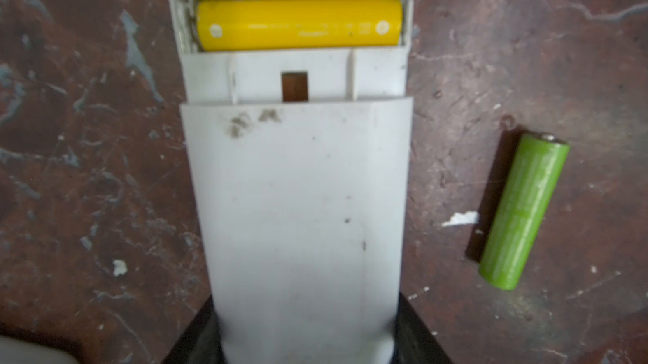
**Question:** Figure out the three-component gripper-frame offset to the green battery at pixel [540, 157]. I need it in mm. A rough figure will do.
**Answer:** 59 mm right / 54 mm up / 1 mm forward

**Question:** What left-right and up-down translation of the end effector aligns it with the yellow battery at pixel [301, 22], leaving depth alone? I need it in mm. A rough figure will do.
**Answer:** 2 mm left / 84 mm up

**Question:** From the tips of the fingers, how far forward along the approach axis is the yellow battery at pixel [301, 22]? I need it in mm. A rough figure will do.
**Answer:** 5 mm

